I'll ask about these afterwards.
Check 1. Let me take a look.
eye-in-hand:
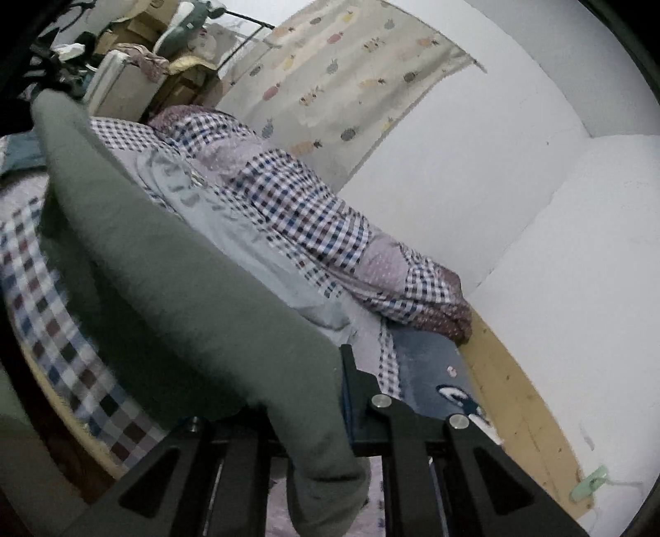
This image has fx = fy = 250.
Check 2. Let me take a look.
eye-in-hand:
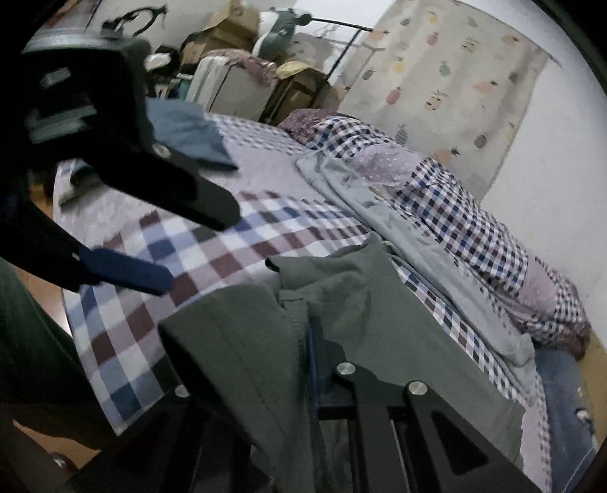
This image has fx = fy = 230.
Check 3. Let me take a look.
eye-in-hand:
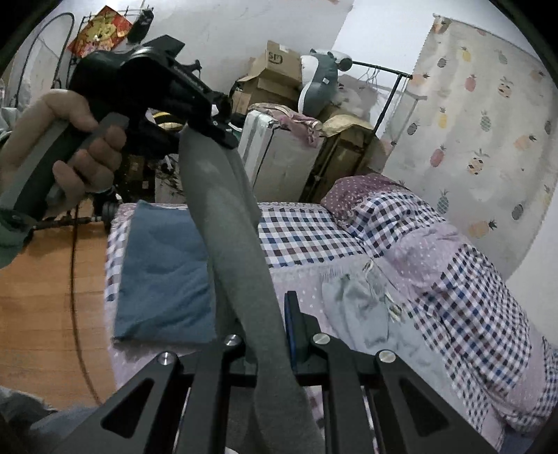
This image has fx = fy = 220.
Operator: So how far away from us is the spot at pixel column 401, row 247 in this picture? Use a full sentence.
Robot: In camera coordinates, the spot at pixel column 401, row 247 has a depth of 75 centimetres.
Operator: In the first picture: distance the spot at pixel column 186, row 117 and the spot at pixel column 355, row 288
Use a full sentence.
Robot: The straight-line distance between the spot at pixel column 186, row 117 and the spot at pixel column 355, row 288 is 119 centimetres.
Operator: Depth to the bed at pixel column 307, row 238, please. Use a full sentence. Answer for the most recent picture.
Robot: The depth at the bed at pixel column 307, row 238 is 76 centimetres.
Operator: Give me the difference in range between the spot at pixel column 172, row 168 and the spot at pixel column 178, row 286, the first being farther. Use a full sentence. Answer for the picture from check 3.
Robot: From the viewpoint, the spot at pixel column 172, row 168 is farther than the spot at pixel column 178, row 286 by approximately 77 centimetres.
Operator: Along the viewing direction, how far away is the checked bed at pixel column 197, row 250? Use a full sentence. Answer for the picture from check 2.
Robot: The z-distance from the camera to the checked bed at pixel column 197, row 250 is 21 centimetres.
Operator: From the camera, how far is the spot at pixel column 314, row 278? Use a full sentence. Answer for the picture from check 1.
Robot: From the lens, the spot at pixel column 314, row 278 is about 103 centimetres away.
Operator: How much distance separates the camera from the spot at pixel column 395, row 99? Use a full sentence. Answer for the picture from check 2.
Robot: The spot at pixel column 395, row 99 lies at roughly 111 centimetres from the camera.
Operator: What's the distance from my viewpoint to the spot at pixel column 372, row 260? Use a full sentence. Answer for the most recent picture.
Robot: In camera coordinates, the spot at pixel column 372, row 260 has a depth of 78 centimetres.
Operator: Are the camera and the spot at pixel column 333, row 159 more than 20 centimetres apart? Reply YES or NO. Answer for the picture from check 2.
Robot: YES
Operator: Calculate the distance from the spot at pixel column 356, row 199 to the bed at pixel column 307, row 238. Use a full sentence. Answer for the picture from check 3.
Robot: The bed at pixel column 307, row 238 lies at a distance from the spot at pixel column 356, row 199 of about 34 centimetres.
